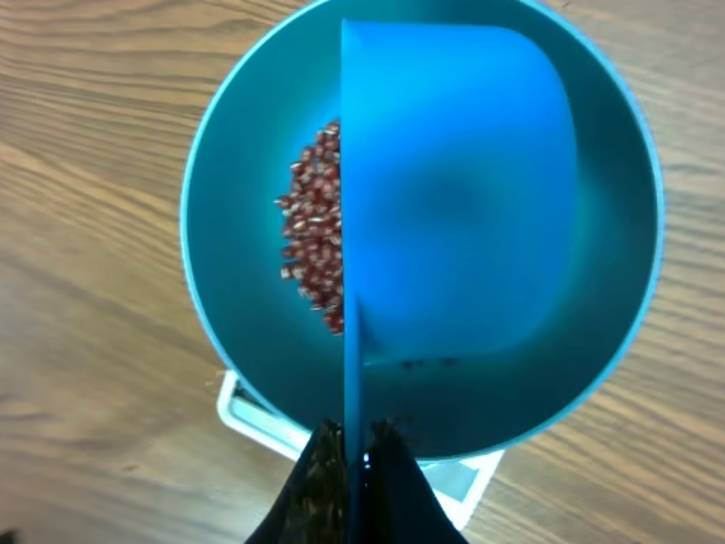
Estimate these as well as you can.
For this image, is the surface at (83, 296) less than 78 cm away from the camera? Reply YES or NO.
YES.
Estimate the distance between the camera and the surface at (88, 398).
From where the picture was taken, the surface at (88, 398) is about 32.4 cm away.
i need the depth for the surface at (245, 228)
The range from the camera to the surface at (245, 228) is 21.3 cm.
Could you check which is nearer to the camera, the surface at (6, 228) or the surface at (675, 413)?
Of the surface at (6, 228) and the surface at (675, 413), the shallower in depth is the surface at (675, 413).
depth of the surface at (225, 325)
The image puts the surface at (225, 325) at a depth of 19.1 cm.
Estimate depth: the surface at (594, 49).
The surface at (594, 49) is at a depth of 14.5 cm.
